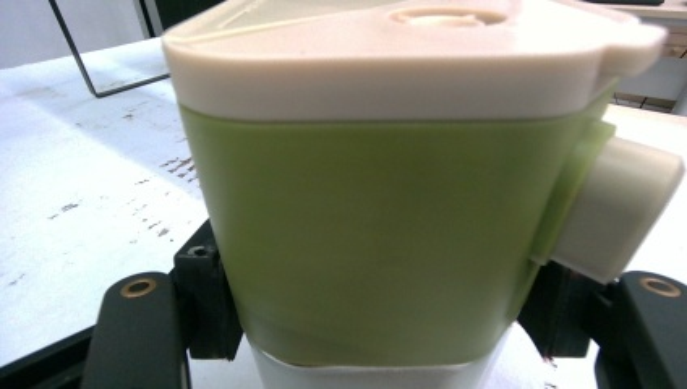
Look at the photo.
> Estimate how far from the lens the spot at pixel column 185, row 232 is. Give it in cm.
19.9 cm
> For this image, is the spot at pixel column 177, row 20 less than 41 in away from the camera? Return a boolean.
false
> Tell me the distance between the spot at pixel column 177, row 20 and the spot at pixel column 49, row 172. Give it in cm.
196.1 cm
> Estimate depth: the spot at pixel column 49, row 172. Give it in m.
0.255 m
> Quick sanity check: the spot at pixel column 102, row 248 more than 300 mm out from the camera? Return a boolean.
false
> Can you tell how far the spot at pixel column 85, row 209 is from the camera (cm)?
21.8 cm
